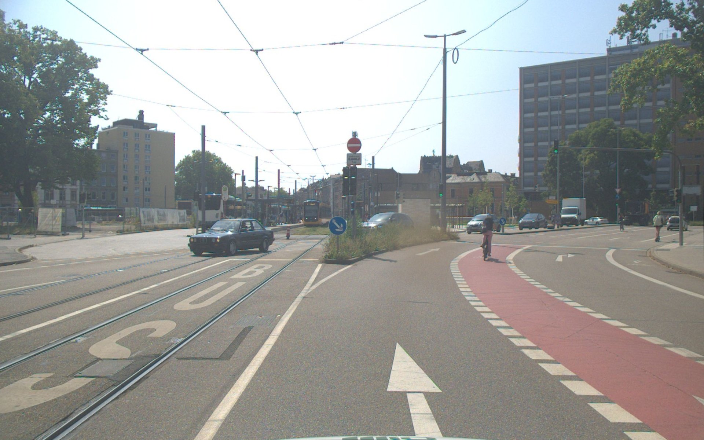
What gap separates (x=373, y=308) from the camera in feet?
32.4

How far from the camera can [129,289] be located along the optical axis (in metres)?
11.6

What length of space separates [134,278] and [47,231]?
3631 centimetres

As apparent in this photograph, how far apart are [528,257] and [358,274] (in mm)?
9836

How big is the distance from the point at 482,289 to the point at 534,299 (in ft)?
4.32

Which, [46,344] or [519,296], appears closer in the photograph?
[46,344]

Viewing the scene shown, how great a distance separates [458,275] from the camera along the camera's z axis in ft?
51.4

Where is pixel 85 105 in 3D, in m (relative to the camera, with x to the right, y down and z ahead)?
(-32.26, -12.58, 70.28)

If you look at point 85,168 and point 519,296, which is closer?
point 519,296

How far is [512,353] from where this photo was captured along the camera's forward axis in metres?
6.65

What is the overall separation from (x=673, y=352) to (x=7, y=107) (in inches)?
2494

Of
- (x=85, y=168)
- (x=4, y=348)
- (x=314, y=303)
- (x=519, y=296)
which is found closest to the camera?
(x=4, y=348)

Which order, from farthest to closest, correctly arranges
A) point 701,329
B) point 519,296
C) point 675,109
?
point 675,109
point 519,296
point 701,329

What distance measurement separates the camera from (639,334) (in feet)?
25.9

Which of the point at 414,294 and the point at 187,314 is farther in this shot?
the point at 414,294

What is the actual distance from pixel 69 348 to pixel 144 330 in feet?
3.74

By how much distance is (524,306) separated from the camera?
1039 centimetres

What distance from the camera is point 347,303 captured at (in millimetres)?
10218

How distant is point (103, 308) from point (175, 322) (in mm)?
1996

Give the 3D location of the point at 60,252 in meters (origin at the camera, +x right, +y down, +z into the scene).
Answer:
(-12.92, 1.50, 25.71)

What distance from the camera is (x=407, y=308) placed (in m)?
9.70

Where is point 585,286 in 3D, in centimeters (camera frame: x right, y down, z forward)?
(510, 150, 1328)

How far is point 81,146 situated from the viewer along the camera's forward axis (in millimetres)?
68449
